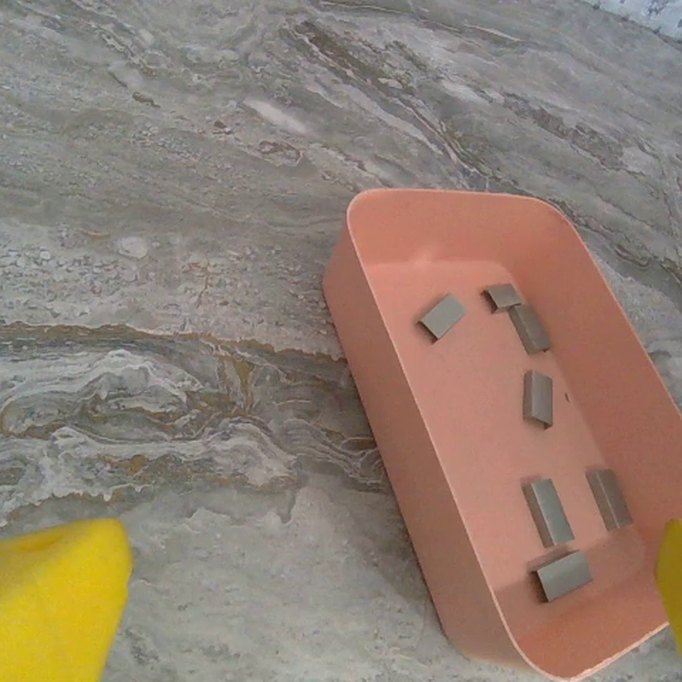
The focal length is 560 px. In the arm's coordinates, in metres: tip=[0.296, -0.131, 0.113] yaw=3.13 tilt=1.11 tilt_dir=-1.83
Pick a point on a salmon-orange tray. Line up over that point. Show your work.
Salmon-orange tray: pixel (350, 306)
Spot straight below the gripper: (247, 625)
Gap right in the picture ~ 0.017 m
Gap up in the picture ~ 0.107 m
Picture right, in the arm's axes = (cos(yaw), sin(yaw)) = (cos(3.13), sin(3.13)) = (-1.000, 0.012)
Picture up, in the arm's axes = (-sin(yaw), cos(yaw)) = (-0.012, -1.000)
Move = gap right * picture right + gap up * picture up = 0.017 * (-1.000, 0.012) + 0.107 * (-0.012, -1.000) = (-0.018, -0.107) m
Goal = tip + move = (0.296, -0.131) + (-0.018, -0.107) = (0.278, -0.238) m
Distance to move = sqrt((-0.018)**2 + (-0.107)**2) = 0.109 m
Lined up before moving (within 0.02 m)? 0.109 >= 0.02, so no
